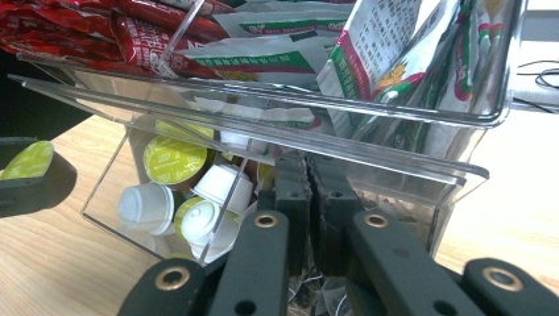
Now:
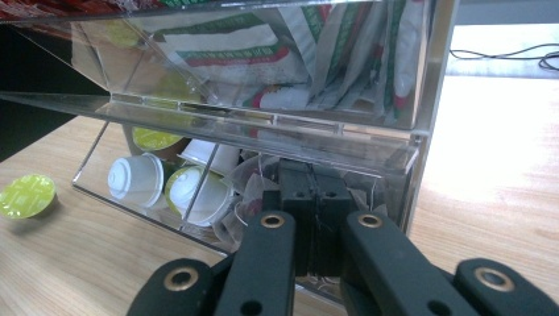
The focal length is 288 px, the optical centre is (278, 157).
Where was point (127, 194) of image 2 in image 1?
[137, 224]
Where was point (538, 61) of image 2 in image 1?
[535, 77]
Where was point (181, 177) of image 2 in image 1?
[193, 211]
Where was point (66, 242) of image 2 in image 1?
[70, 264]
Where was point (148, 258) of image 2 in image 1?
hidden
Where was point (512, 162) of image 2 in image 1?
[518, 201]
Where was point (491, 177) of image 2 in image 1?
[498, 216]
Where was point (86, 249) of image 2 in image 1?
[91, 273]
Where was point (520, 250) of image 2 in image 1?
hidden
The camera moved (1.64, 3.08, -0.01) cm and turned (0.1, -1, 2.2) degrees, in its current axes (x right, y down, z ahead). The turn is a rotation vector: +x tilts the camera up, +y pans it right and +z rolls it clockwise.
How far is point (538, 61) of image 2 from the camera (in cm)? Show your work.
Same point in image 1: (535, 77)
Lens distortion: small
With the camera's turn undone = (535, 77) rotated by (-0.1, 1, -2.2) degrees = (541, 66)
Shift in y = 66 - 61 = 5 px, too small to triangulate
Depth by eye ~ 155.6 cm
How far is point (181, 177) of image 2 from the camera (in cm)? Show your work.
Same point in image 1: (193, 211)
Lens distortion: small
With the camera's turn undone = (193, 211) rotated by (-0.1, 1, -2.2) degrees = (201, 214)
Shift in y = 214 - 177 = 37 px
Pixels from centre = 214 - 157 = 57 px
Depth = (focal length * move down - pixels from centre * move ahead) / shift = (288 * 3.08 - 57 * (-0.01)) / 37 = (887.04 - (-0.57)) / 37 = 887.61 / 37 = 24.0 cm
